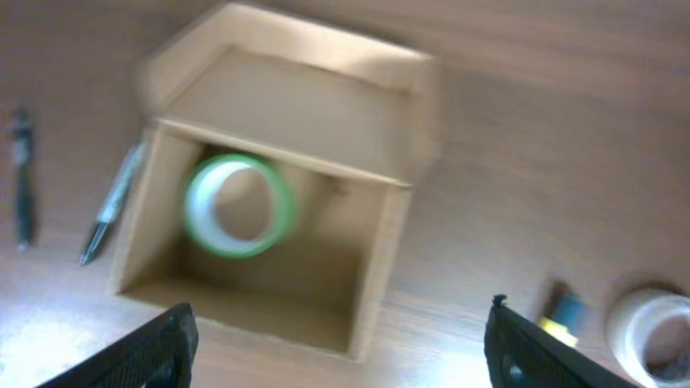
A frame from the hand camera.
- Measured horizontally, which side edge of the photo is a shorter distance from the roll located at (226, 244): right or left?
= left
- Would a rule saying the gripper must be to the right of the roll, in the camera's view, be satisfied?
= yes
